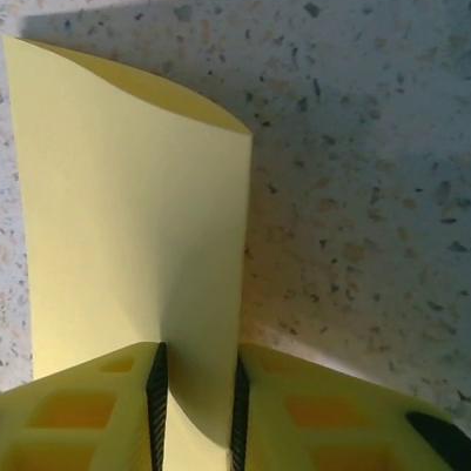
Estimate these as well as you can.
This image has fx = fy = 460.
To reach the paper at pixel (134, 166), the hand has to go left.
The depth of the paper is 4 in.
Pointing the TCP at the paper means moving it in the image up.
